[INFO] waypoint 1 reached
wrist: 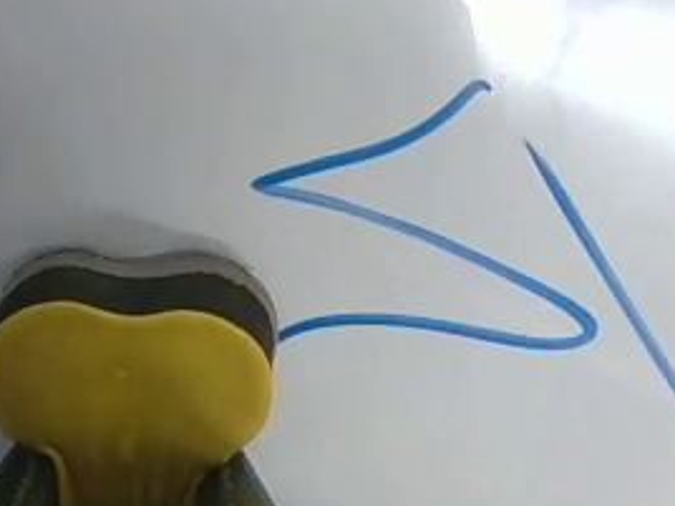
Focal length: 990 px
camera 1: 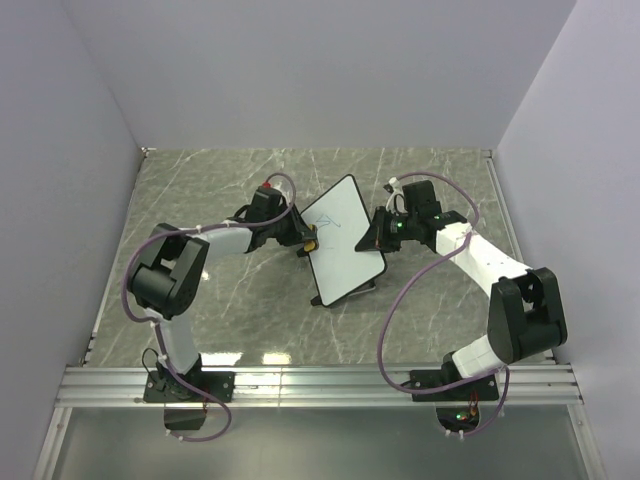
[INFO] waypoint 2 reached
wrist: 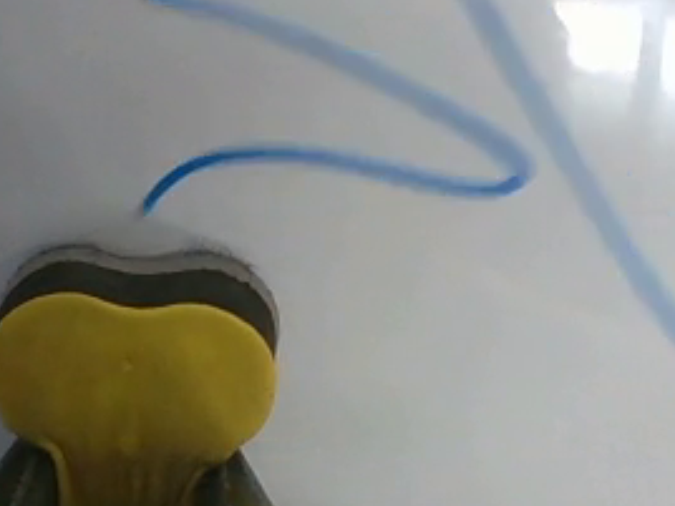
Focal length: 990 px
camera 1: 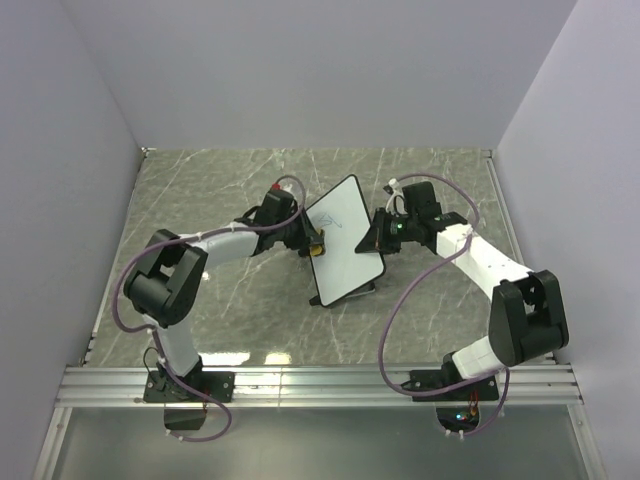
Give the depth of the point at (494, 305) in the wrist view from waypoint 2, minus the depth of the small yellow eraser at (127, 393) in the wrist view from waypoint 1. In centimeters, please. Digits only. 2.7
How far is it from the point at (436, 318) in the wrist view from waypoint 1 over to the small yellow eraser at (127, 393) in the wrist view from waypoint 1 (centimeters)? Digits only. 5.1
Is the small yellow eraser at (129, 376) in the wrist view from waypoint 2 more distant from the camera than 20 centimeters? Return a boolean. False
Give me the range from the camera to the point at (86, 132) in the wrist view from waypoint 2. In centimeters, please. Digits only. 13.0
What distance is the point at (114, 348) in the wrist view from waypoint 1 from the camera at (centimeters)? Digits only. 11.7
